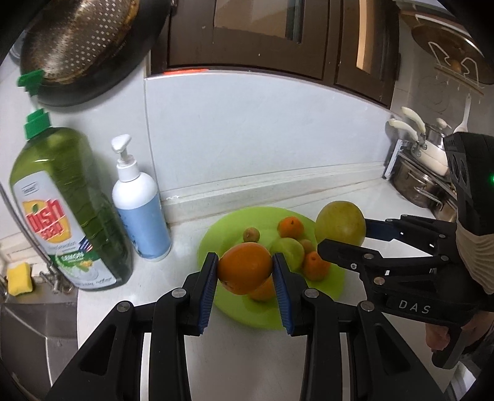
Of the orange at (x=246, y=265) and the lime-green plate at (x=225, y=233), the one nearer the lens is the orange.
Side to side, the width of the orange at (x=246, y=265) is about 3.4cm.
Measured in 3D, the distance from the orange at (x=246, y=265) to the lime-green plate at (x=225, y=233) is 20.2cm.
